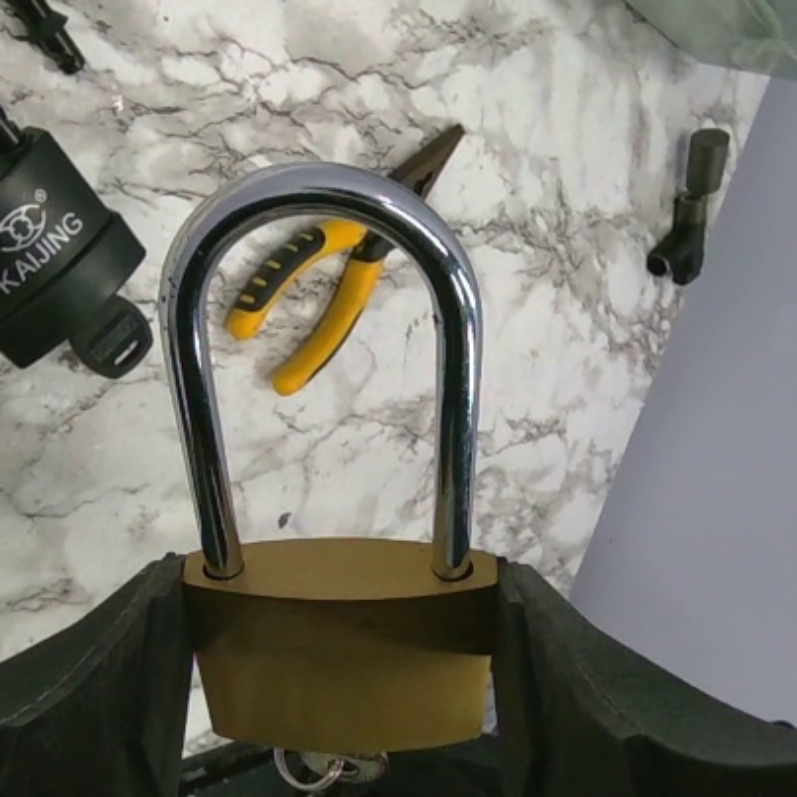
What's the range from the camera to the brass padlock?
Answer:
134 millimetres
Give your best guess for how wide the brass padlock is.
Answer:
46 millimetres
